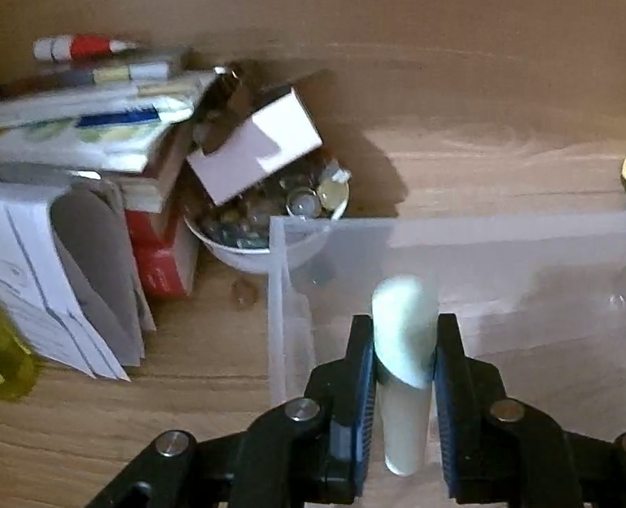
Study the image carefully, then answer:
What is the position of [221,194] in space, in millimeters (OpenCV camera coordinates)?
(-54, -34, 244)

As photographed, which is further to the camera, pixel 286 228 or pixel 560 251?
pixel 560 251

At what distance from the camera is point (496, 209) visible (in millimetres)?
363

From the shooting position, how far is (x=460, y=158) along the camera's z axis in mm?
328

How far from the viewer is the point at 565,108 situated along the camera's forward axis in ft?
0.96

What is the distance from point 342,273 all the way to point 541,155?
220mm

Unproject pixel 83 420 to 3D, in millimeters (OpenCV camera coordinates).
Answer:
(-143, 100, 218)

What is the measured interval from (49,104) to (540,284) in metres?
0.33

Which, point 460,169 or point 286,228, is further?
point 460,169

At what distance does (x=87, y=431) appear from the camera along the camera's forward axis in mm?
213

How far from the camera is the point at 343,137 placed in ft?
1.02

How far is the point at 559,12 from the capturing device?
236mm

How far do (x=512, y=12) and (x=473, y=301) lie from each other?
0.678 ft

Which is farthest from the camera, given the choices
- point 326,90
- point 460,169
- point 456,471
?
point 460,169

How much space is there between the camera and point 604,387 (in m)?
0.22

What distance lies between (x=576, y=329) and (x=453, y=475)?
241 mm

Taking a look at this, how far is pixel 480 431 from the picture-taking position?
0.07m
